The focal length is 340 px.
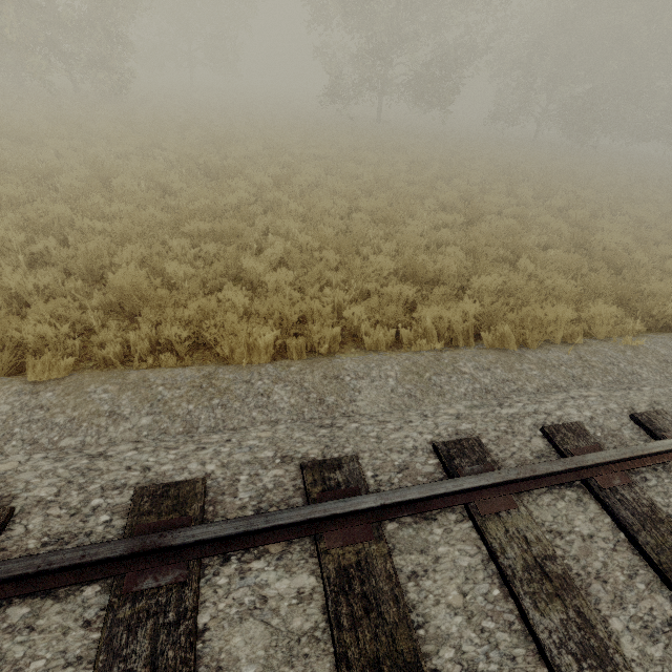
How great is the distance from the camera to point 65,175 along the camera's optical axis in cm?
867

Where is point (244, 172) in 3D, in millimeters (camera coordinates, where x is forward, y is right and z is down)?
(10469, -2863, -5087)

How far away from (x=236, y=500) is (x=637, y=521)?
3.19 m

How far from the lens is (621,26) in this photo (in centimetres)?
2473

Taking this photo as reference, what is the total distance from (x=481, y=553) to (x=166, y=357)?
3763 millimetres

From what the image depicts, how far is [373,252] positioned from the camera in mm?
7672

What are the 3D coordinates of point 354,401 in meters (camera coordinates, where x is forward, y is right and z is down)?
(3.63, 0.20, 0.71)

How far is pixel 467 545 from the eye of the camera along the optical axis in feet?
8.07

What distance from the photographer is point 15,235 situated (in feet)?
17.9

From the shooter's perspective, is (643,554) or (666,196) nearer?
(643,554)

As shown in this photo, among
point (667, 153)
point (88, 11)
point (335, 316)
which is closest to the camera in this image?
point (335, 316)

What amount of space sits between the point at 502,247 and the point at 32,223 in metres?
10.2

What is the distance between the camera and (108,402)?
3.25 m

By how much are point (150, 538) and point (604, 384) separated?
5.20 m

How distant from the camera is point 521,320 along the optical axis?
202 inches

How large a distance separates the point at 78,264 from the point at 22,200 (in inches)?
127

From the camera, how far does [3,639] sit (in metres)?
1.80

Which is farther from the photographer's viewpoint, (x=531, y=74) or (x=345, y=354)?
(x=531, y=74)

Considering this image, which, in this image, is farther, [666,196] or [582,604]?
[666,196]

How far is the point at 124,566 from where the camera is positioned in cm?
205

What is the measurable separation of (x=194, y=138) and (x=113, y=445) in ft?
51.3

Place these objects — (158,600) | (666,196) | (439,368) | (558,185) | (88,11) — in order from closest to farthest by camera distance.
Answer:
(158,600)
(439,368)
(558,185)
(666,196)
(88,11)
